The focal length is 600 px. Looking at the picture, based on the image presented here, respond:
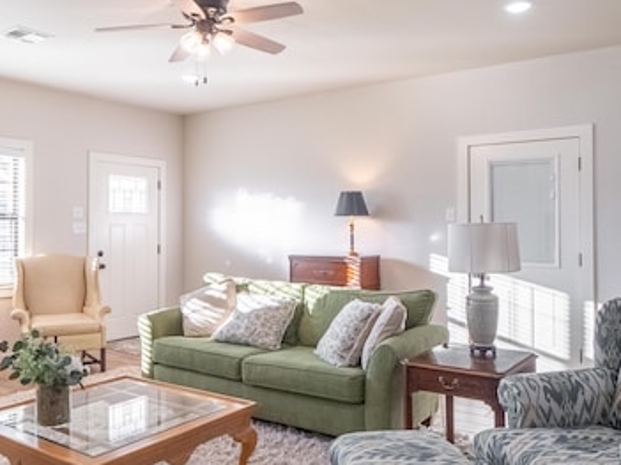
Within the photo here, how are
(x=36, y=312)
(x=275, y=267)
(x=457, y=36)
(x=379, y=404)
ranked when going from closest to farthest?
(x=379, y=404)
(x=457, y=36)
(x=36, y=312)
(x=275, y=267)

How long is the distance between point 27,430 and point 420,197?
3.79 meters

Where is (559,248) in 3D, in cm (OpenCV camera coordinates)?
(194, 12, 480)

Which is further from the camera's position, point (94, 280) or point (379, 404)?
point (94, 280)

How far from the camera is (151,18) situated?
3.78 m

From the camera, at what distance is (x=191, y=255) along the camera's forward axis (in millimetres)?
7027

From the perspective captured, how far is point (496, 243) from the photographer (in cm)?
312

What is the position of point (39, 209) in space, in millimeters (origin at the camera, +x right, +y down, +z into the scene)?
(-2570, -219, 5568)

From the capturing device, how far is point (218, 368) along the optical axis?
378 centimetres

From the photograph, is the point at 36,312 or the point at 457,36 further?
the point at 36,312

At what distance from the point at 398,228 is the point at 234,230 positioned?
1.99 metres

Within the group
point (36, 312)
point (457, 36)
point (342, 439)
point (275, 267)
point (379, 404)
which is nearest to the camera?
point (342, 439)

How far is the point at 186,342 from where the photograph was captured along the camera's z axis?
4.05 meters

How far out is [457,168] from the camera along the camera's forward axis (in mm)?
5205

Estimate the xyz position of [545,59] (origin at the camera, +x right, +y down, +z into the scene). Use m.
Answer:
(1.83, -1.36, 4.79)

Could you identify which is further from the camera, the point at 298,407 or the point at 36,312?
the point at 36,312

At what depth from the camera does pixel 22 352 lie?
8.37ft

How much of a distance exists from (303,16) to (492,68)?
1990mm

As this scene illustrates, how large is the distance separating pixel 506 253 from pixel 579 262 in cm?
190

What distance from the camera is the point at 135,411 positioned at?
9.35 ft

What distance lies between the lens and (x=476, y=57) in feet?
15.6

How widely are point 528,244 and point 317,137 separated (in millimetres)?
2256

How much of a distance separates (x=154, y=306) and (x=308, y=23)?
4.05 metres
